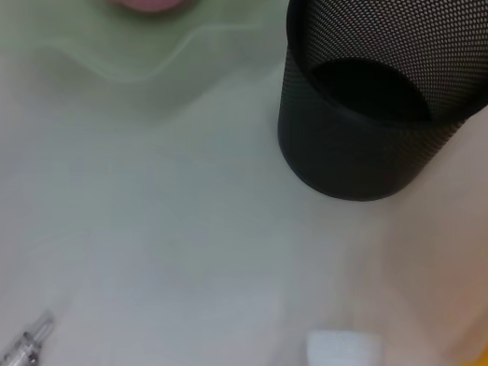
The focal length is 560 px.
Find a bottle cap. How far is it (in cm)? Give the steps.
Location: (341, 352)
Edges: (306, 351), (381, 356)
Size in the image = sqrt((381 - 306)^2 + (356 - 351)^2) = 75 px
Physical size: about 3.4 cm
Depth = focal length * physical size / size in the image = 560 * 3.4 / 75 = 25.4 cm
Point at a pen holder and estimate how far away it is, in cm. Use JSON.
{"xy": [390, 69], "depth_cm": 29.8}
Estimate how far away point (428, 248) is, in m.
0.279
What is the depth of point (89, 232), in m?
0.292
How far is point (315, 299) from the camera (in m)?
0.274
